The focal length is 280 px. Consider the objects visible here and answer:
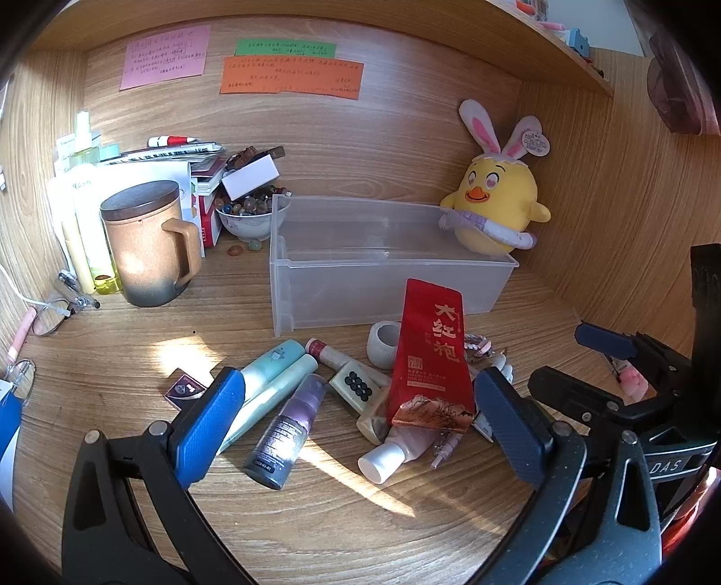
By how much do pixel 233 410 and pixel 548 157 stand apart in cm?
54.1

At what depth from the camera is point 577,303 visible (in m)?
0.35

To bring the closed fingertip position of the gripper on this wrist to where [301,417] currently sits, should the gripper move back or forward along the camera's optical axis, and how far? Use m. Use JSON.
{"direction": "forward", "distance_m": 0.029}

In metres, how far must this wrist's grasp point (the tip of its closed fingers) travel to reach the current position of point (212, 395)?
0.07

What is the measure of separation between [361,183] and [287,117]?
16.6cm

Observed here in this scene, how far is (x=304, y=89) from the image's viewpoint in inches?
12.60

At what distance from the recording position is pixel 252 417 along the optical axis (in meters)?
0.16

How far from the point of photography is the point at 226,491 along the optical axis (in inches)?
4.84

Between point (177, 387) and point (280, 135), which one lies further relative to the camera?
point (280, 135)

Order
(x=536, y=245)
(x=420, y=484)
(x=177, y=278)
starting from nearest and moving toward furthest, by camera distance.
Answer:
(x=420, y=484), (x=177, y=278), (x=536, y=245)

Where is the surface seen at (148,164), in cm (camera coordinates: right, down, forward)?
(-22.4, -13.4, 20.5)

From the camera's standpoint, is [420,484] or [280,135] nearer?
[420,484]

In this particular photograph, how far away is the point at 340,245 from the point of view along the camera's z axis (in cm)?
37.6

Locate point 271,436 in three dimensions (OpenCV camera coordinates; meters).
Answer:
(-0.052, 0.084, 0.140)

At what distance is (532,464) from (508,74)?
598 mm

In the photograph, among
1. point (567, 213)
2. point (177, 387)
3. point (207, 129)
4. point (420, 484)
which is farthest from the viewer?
point (567, 213)

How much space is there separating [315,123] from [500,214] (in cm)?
31.0

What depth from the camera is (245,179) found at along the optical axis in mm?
313

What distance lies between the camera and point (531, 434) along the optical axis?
2.45 inches

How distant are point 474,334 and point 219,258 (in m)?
0.32

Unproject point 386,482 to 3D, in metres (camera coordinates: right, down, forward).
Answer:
(0.017, 0.124, 0.148)

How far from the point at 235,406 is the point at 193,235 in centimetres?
17.5

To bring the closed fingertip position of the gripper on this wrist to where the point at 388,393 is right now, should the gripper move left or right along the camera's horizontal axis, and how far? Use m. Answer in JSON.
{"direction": "right", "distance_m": 0.020}

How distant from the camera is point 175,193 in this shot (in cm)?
20.5

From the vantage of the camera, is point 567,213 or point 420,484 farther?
point 567,213

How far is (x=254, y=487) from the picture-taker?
13.1 cm

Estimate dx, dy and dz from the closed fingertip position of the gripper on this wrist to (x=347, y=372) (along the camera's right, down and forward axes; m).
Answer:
(-0.010, 0.025, 0.068)
